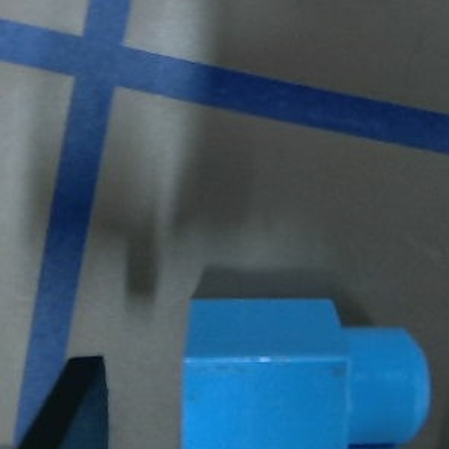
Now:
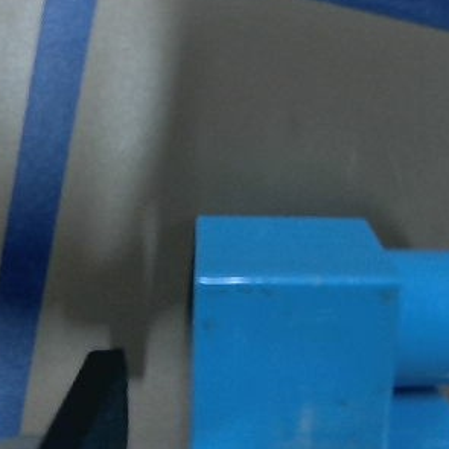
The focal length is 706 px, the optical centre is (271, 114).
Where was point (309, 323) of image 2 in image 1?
[277, 393]
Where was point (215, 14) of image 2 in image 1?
[202, 135]
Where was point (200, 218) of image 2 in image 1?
[192, 300]
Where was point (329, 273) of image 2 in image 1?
[293, 352]
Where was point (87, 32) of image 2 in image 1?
[100, 153]
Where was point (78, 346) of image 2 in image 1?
hidden
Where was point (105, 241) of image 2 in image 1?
[116, 321]
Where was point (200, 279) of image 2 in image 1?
[188, 358]
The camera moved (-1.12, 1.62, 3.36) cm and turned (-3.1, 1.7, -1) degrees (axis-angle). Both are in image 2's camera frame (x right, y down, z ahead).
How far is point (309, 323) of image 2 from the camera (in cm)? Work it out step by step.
Same point in image 1: (277, 393)
Lens distortion: small
With the camera's turn undone = (277, 393) rotated by (3.1, -1.7, 1) degrees = (252, 350)
Disparity in x = 252 - 309 = -57 px
Pixels from centre = 252 - 271 = -19 px
Depth = (focal length * move right - pixels from centre * move ahead) / disparity = (706 * (-1.12) - (-19) * 3.36) / (-57) = (-790.72 - (-63.84)) / (-57) = -726.88 / (-57) = 12.8 cm
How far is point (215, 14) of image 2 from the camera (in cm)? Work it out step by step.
Same point in image 1: (202, 135)
Lens distortion: small
With the camera's turn undone = (202, 135) rotated by (3.1, -1.7, 1) degrees = (181, 95)
Disparity in y = 95 - 14 = 81 px
Pixels from centre = 95 - 114 = -19 px
Depth = (focal length * move down - pixels from centre * move ahead) / disparity = (706 * 1.62 - (-19) * 3.36) / 81 = (1143.72 - (-63.84)) / 81 = 1207.56 / 81 = 14.9 cm
